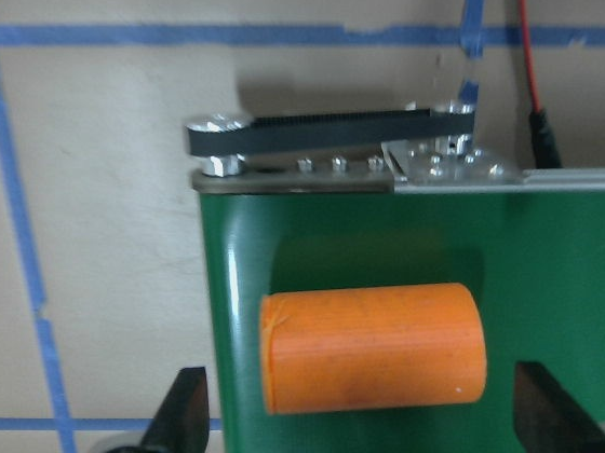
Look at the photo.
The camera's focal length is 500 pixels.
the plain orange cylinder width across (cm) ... 5
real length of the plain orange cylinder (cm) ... 8
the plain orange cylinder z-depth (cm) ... 19
